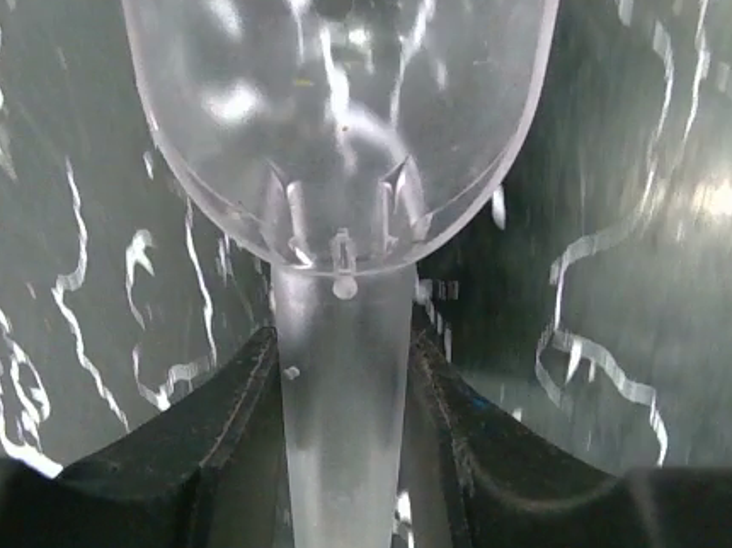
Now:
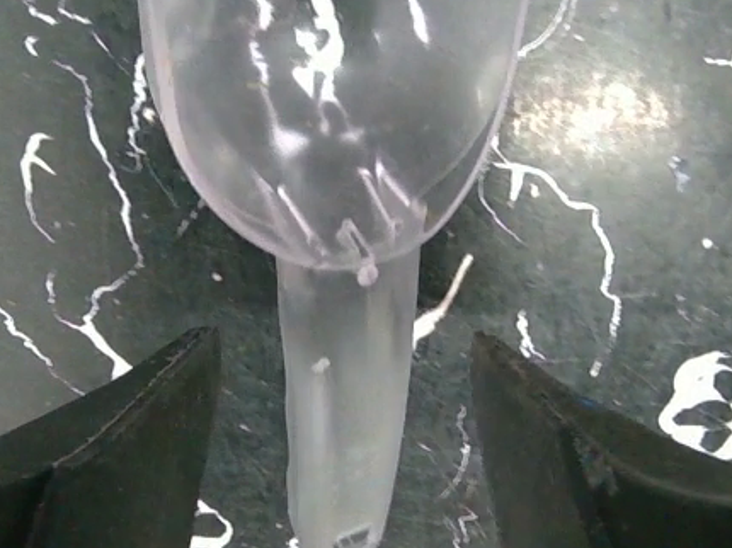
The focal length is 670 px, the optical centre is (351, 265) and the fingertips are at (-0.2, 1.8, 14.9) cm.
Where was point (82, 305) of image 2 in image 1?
[160, 376]
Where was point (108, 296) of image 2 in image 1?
[182, 374]
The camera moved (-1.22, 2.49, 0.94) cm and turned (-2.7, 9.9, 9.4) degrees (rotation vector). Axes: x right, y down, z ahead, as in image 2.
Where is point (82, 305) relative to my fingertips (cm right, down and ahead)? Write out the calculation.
Match in image 1: (160, 376)
Lens distortion: small
With the camera's turn undone = (160, 376) rotated by (2.7, -9.9, -9.4) degrees = (50, 391)
Shift in y = 391 − 305 = 86 px
Pixels from centre = 391 − 265 = 126 px
Depth = (focal length × move down − pixels from centre × move ahead) ÷ shift = (670 × 2.49 − 126 × 0.94) ÷ 86 = (1668.3 − 118.44) ÷ 86 = 1549.86 ÷ 86 = 18.0 cm
Right of the camera = (x − centre x) × depth ÷ focal length = (82 − 351) × 18.0 ÷ 670 = -7.2 cm
Down from the camera = (y − centre y) × depth ÷ focal length = (305 − 265) × 18.0 ÷ 670 = 1.1 cm
From the fingertips = (right, down, depth) − fingertips = (-7.2, 1.1, 18.0) − (-0.2, 1.8, 14.9) = (-7.0, -0.7, 3.1) cm
Is that point where the fingertips would close? no
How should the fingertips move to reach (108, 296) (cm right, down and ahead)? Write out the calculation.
Match in image 1: (182, 374)
Lens distortion: small
With the camera's turn undone = (182, 374) rotated by (2.7, -9.9, -9.4) degrees = (73, 385)
Shift in y = 385 − 296 = 89 px
Pixels from centre = 385 − 265 = 120 px
Depth = (focal length × move down − pixels from centre × move ahead) ÷ shift = (670 × 2.49 − 120 × 0.94) ÷ 89 = (1668.3 − 112.8) ÷ 89 = 1555.5 ÷ 89 = 17.5 cm
Right of the camera = (x − centre x) × depth ÷ focal length = (108 − 351) × 17.5 ÷ 670 = -6.3 cm
Down from the camera = (y − centre y) × depth ÷ focal length = (296 − 265) × 17.5 ÷ 670 = 0.8 cm
From the fingertips = (right, down, depth) − fingertips = (-6.3, 0.8, 17.5) − (-0.2, 1.8, 14.9) = (-6.1, -1.0, 2.6) cm
Is that point where the fingertips would close? no
